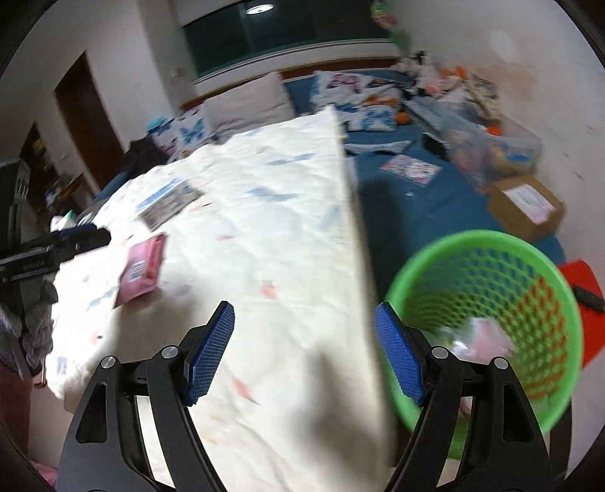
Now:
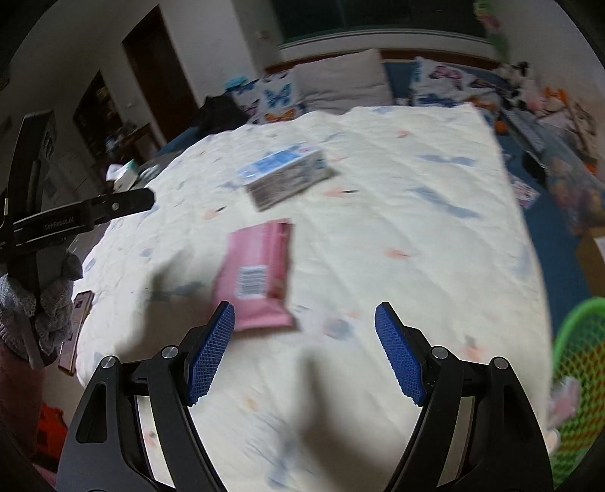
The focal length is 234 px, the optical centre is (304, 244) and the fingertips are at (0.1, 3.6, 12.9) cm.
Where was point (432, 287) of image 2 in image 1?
[244, 252]
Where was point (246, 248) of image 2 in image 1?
[135, 253]
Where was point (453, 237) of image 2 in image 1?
[268, 216]
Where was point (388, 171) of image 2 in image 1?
[237, 182]
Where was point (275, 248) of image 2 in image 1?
[151, 251]
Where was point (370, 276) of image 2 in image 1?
[207, 255]
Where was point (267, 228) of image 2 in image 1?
[149, 239]
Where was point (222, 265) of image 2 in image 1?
[123, 267]
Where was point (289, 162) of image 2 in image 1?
[165, 192]
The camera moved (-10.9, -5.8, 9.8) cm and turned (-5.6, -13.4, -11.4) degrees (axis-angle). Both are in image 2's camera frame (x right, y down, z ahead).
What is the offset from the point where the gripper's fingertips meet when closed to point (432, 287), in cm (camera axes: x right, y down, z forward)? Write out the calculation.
Same point in image 1: (244, 252)
Lens distortion: too large to triangulate
Estimated depth: about 16.7 cm
Right of the camera: about 10.3 cm
Down from the camera: about 3.5 cm
Offset = (right, down, depth) - fingertips = (10.3, 3.5, 16.7) - (0.1, 3.6, 12.9) = (10.2, -0.1, 3.8) cm
Between the fingers? no
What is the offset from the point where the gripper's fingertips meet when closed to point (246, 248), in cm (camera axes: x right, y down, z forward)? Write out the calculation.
Same point in image 1: (135, 253)
Lens distortion: too large to triangulate
Estimated depth: about 21.0 cm
Right of the camera = (x - centre x) * depth / focal length = (246 - 304) * 21.0 / 234 = -5.2 cm
Down from the camera = (y - centre y) * depth / focal length = (248 - 244) * 21.0 / 234 = 0.4 cm
Offset = (right, down, depth) - fingertips = (-5.2, 0.4, 21.0) - (0.1, 3.6, 12.9) = (-5.3, -3.2, 8.1) cm
Between the fingers? no
